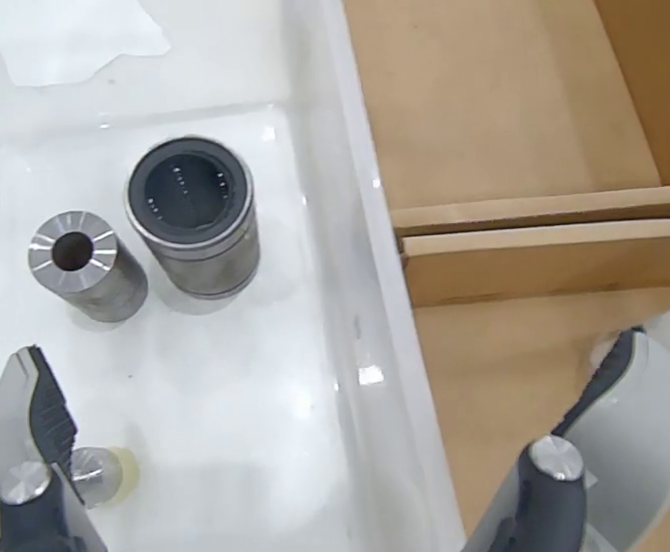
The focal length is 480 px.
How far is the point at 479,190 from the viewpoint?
28.4cm

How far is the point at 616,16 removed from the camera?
0.322m

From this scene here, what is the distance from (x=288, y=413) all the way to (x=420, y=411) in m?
0.109

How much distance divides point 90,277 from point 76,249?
1.9 centimetres

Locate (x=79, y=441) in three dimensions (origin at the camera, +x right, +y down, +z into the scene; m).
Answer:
(-0.127, 0.082, 0.225)

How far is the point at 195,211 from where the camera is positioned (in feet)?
0.717

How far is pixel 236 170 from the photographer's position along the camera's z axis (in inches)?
7.88

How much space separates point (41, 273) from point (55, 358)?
0.061 m

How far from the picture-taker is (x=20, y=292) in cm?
24.5

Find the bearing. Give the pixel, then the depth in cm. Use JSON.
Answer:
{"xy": [193, 210], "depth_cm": 21.8}

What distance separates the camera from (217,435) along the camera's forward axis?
232 millimetres

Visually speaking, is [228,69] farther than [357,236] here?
Yes

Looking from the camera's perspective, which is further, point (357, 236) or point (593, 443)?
point (357, 236)

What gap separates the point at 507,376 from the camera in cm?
24.8

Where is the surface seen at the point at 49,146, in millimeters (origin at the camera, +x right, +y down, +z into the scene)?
(-164, -74, 272)

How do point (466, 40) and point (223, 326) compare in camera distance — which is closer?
point (223, 326)

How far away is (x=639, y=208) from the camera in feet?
0.699

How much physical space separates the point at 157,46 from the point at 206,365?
15.8 centimetres
